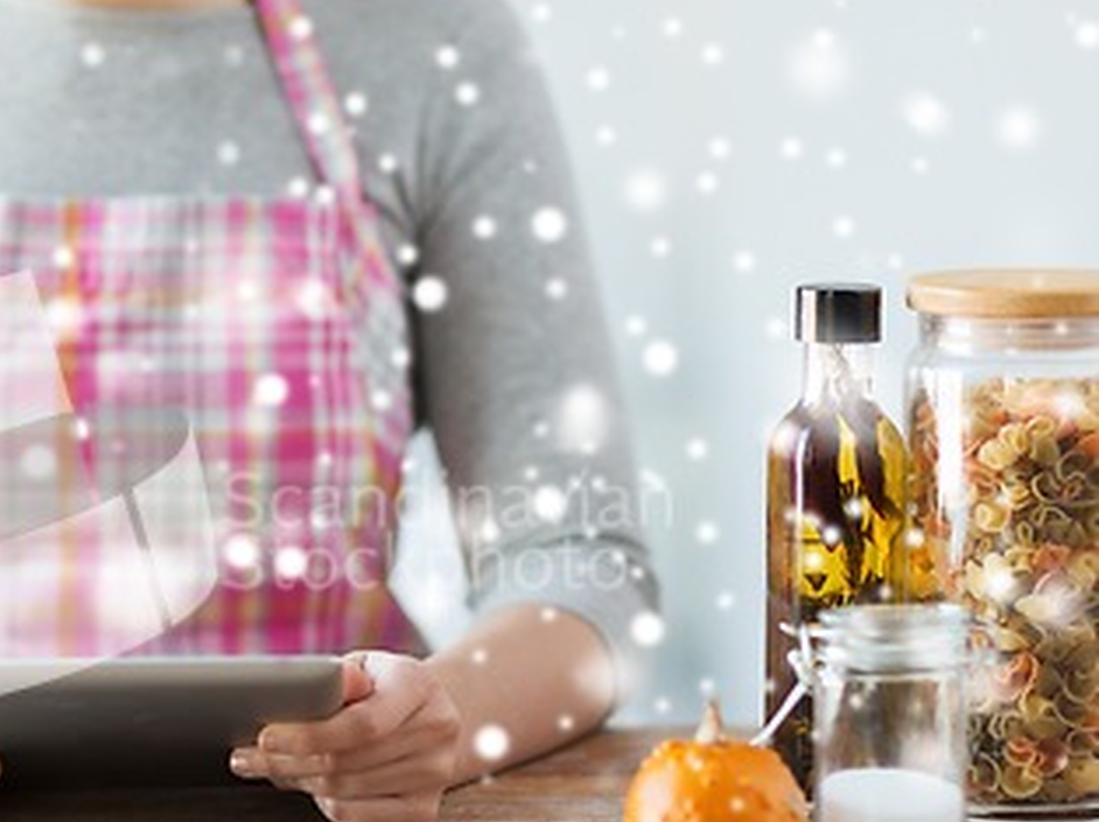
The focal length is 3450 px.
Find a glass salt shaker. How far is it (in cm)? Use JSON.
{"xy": [890, 743], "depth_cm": 152.0}
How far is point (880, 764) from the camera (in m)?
1.52
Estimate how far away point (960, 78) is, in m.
2.40
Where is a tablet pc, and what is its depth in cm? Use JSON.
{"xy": [103, 715], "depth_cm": 152.6}
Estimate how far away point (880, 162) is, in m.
2.42
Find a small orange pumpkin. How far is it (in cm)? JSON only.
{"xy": [715, 816], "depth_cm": 146.3}
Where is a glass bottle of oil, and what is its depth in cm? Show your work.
Location: (831, 494)
Endpoints: (803, 788), (852, 285)
Span in pixels = sqrt((852 - 803)^2 + (788 - 285)^2) = 505 px
Actual span: about 23.7 cm
Depth = focal length * actual span / span in pixels = 3450 * 23.7 / 505 = 161.9 cm
